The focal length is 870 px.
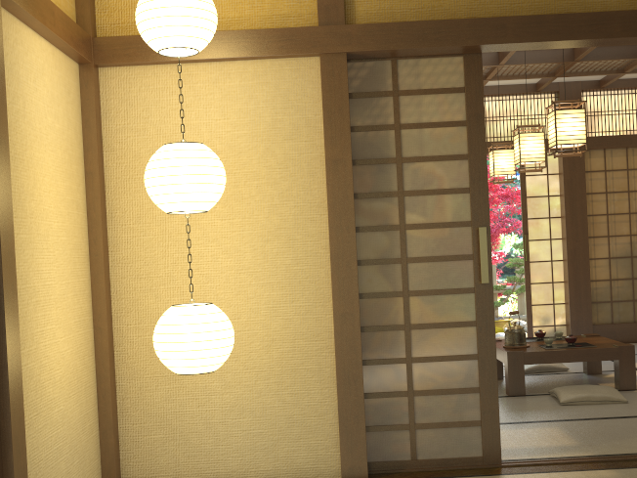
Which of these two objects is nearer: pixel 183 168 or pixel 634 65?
pixel 183 168

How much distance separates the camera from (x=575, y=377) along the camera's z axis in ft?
24.4

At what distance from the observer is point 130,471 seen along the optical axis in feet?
14.9

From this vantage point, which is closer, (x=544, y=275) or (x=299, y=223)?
(x=299, y=223)

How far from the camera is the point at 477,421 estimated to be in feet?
15.2

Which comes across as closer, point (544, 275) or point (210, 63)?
point (210, 63)

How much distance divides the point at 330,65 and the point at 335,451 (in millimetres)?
2018

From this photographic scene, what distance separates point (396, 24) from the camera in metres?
4.50

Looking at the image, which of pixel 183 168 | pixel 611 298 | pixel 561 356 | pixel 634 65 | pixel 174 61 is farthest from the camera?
pixel 611 298

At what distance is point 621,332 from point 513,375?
3.64 metres

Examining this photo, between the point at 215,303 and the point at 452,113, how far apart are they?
1.63m

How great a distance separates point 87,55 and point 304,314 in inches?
67.4

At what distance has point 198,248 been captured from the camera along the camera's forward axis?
4562 millimetres

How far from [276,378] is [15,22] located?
6.99 ft

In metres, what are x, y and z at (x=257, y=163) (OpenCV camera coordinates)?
(-0.32, -0.39, 4.57)

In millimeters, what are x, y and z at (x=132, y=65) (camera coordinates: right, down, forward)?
(-973, -903, 4585)

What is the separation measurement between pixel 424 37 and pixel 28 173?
6.87 ft

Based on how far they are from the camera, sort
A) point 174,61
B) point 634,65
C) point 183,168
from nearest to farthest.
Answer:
1. point 183,168
2. point 174,61
3. point 634,65

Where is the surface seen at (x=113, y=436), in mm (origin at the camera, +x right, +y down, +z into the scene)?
(-1055, 1018, 4456)

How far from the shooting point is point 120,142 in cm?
458

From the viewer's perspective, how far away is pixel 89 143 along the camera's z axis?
448cm

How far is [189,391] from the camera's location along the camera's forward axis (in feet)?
14.9

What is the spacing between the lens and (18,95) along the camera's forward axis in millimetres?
3581
